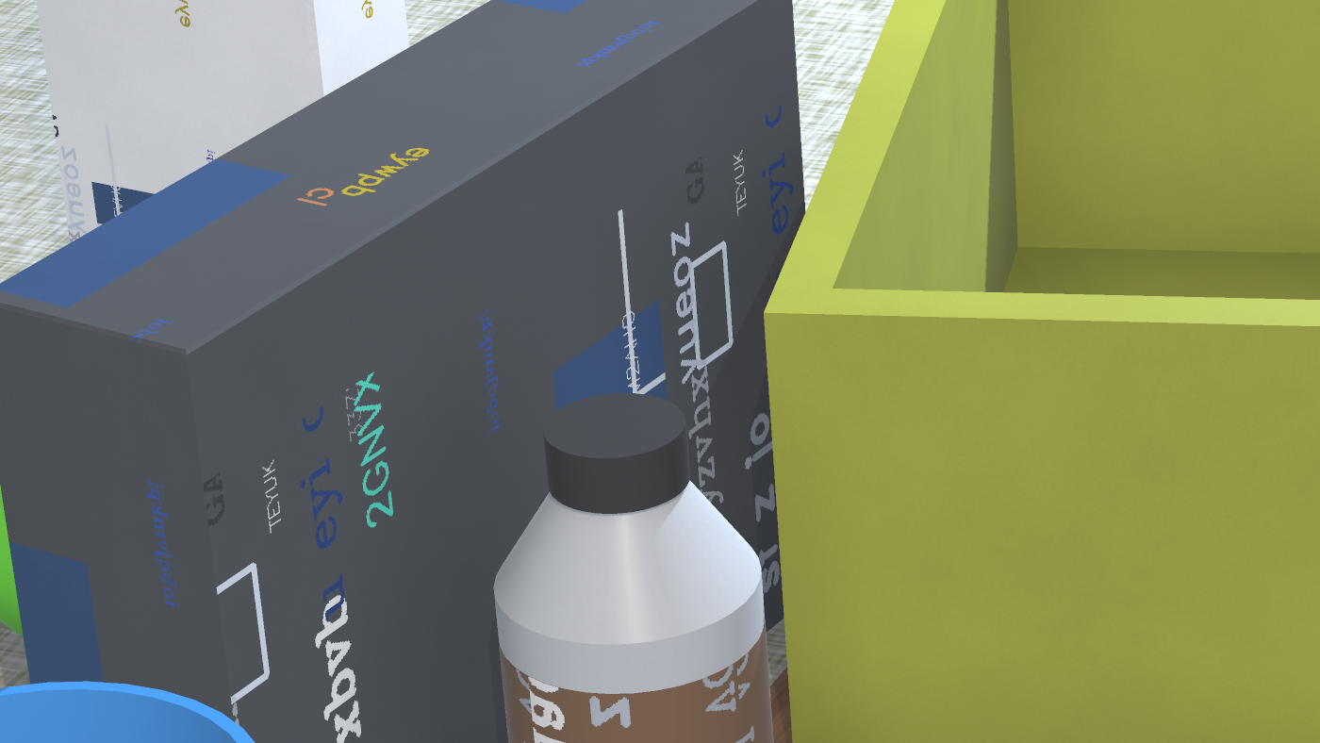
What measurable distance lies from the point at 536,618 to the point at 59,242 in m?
0.439

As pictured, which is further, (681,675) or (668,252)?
(668,252)

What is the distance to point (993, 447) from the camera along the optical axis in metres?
1.006

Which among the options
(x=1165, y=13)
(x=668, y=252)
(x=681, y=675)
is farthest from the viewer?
(x=1165, y=13)

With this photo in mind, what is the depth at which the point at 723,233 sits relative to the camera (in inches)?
41.99

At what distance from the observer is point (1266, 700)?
1020 mm

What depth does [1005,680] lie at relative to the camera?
1032mm

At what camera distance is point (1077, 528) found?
1.011 metres

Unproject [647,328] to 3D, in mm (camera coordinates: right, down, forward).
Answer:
(-3, -10, 1047)

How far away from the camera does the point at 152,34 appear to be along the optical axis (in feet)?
3.904

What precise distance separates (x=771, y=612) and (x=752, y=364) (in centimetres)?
6.8

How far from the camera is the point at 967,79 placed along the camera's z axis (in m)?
1.199

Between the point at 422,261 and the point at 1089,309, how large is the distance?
0.475ft

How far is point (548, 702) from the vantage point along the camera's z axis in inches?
37.96

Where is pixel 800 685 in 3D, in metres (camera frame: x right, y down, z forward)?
(0.032, 0.071, 1.043)

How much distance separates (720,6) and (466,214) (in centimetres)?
10.6

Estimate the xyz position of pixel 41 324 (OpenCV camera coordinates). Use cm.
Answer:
(-12.5, -0.9, 93.1)

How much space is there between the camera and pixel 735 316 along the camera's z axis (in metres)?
1.078

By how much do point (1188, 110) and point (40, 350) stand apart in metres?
0.439

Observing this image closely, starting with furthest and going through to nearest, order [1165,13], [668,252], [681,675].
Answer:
[1165,13] → [668,252] → [681,675]

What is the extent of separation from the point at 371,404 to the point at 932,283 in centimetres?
22.7

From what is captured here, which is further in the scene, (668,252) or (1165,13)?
(1165,13)

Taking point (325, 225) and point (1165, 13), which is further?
point (1165, 13)
